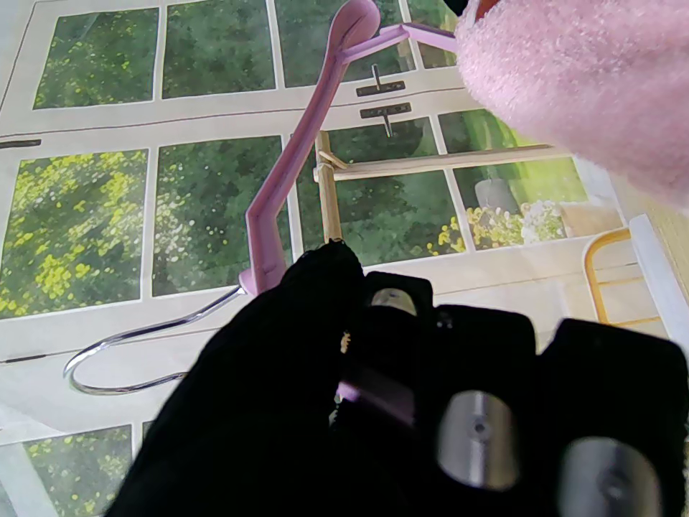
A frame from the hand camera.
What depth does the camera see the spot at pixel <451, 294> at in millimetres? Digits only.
496

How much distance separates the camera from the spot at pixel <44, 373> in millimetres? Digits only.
422

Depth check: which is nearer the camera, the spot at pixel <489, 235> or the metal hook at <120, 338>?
metal hook at <120, 338>

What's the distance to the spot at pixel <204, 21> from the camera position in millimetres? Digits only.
632

